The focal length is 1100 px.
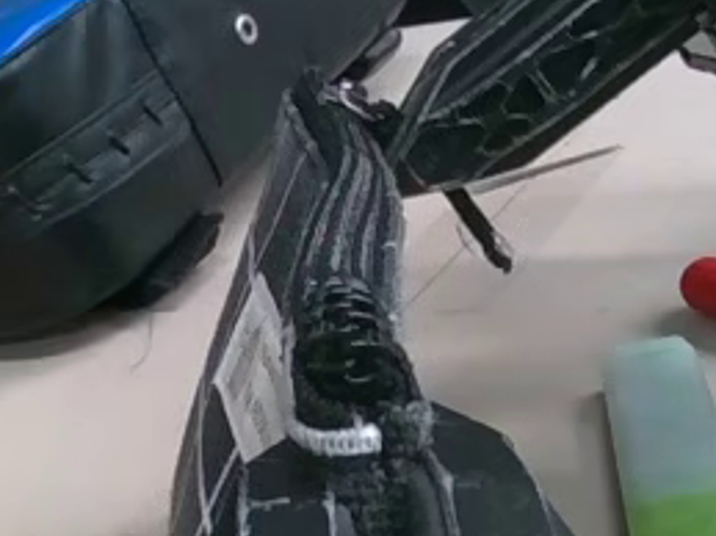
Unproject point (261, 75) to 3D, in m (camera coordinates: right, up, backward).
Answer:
(-0.044, 0.085, -0.502)

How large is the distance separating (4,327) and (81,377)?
43 millimetres

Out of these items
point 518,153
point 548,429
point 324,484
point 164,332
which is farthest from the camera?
point 164,332

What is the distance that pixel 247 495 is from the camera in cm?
7.5

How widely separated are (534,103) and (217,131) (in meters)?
0.285

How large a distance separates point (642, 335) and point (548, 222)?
4.27 inches

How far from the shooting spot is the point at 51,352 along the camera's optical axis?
1.484 ft

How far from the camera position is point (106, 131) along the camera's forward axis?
0.422m

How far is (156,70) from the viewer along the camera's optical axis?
0.448 m

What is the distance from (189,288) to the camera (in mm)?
473

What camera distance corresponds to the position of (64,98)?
1.341ft

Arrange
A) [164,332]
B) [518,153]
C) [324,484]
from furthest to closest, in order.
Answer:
[164,332]
[518,153]
[324,484]

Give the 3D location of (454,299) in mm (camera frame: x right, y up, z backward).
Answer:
(33, -12, -390)

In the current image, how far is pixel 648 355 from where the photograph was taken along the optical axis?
29.5 centimetres

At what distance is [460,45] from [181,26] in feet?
0.918

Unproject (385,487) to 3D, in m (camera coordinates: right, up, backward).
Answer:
(0.002, -0.016, -0.079)

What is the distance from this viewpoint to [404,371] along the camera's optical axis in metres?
0.090

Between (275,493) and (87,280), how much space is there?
358 millimetres

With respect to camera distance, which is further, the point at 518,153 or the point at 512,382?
the point at 512,382

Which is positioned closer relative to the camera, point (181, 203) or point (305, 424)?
point (305, 424)

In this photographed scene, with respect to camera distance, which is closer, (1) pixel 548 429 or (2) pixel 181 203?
(1) pixel 548 429

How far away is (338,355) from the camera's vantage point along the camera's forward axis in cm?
9.0
